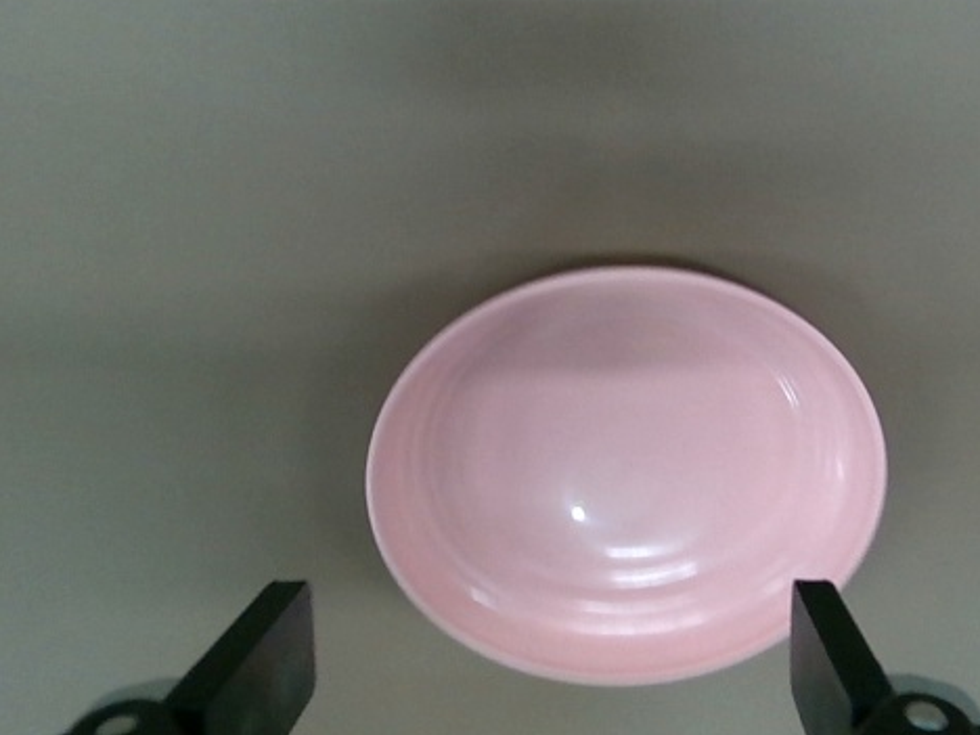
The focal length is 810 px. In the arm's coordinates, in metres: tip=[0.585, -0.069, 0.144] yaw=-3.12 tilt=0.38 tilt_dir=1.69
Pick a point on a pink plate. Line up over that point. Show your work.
Pink plate: at (625, 474)
Spot straight below the gripper: (559, 296)
Offset right in the picture ~ 0.023 m
Offset up in the picture ~ -0.087 m
Picture right, in the arm's axes = (cos(yaw), sin(yaw)) = (cos(-3.12), sin(-3.12)) = (-1.000, -0.022)
Picture up, in the arm's axes = (-sin(yaw), cos(yaw)) = (0.022, -1.000)
Move = offset right * picture right + offset up * picture up = 0.023 * (-1.000, -0.022) + (-0.087) * (0.022, -1.000) = (-0.025, 0.086) m
Target = tip + move = (0.585, -0.069) + (-0.025, 0.086) = (0.560, 0.017) m
Distance to move = sqrt((-0.025)**2 + 0.086**2) = 0.090 m
Lined up already (within 0.02 m)? 0.090 >= 0.02, so no
